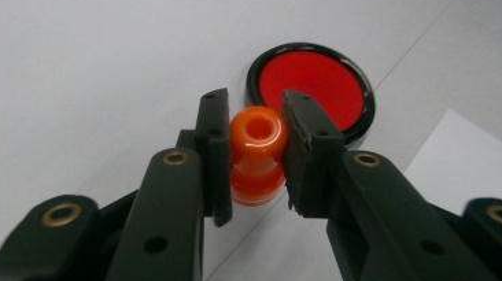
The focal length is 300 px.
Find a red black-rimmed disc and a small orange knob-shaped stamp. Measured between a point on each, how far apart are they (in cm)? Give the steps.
Red black-rimmed disc: at (303, 67), depth ≈ 16.2 cm
Small orange knob-shaped stamp: at (257, 125), depth ≈ 10.1 cm
Offset in the image plane ≈ 4.6 cm
Depth offset = 16.2 - 10.1 = 6.1 cm
Distance = sqrt(offset in the image plane^2 + depth offset^2) = sqrt(4.6^2 + 6.1^2) = 7.6 cm
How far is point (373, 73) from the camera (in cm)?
18.2
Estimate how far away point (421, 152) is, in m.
0.16
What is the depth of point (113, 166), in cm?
13.6
